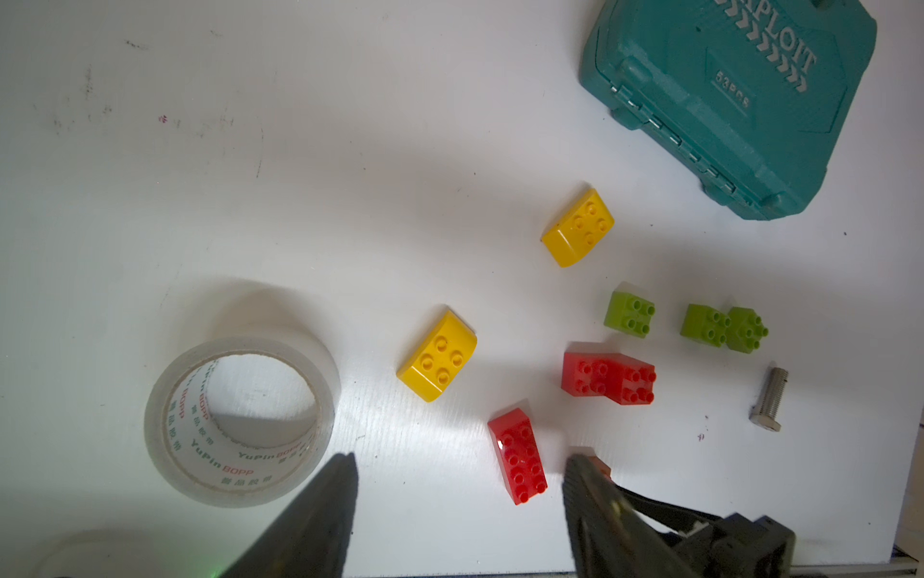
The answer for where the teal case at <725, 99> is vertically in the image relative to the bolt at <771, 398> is up.
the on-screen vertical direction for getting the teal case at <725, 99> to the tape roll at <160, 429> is down
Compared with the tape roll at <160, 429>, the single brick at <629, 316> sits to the right in the photo.
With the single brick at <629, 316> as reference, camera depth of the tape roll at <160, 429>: closer.
